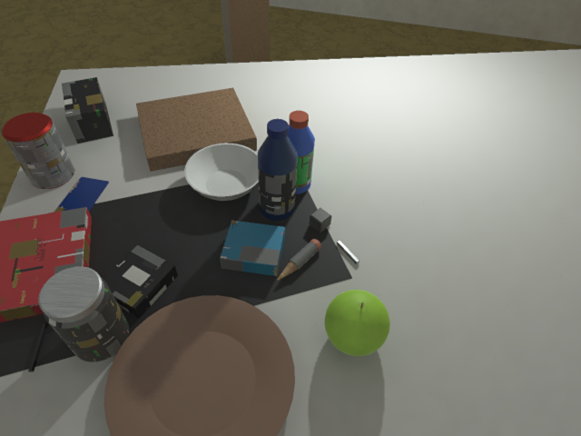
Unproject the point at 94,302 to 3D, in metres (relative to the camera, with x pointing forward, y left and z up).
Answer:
(0.466, 0.214, -0.093)

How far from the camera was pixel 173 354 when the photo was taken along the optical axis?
542 millimetres

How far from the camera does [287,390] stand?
50.6 centimetres

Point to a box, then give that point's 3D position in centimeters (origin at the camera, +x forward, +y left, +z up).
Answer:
(252,248), at (62.7, 5.5, -4.5)

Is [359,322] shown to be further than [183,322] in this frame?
No

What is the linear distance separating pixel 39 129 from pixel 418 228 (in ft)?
2.04

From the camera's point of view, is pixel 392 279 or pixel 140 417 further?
pixel 392 279

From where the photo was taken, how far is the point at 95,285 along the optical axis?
47.5cm

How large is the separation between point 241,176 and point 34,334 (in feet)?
1.29

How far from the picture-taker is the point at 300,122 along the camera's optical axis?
2.111 feet

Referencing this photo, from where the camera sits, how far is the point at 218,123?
32.18 inches

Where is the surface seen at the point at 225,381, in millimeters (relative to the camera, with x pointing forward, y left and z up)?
(522, 79, -199)

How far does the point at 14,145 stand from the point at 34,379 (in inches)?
14.02

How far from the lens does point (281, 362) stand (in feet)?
1.74

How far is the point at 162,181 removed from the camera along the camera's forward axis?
75.4 centimetres

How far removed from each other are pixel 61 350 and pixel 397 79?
0.86 meters

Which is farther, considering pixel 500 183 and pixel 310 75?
pixel 310 75

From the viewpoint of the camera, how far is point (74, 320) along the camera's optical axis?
0.46m
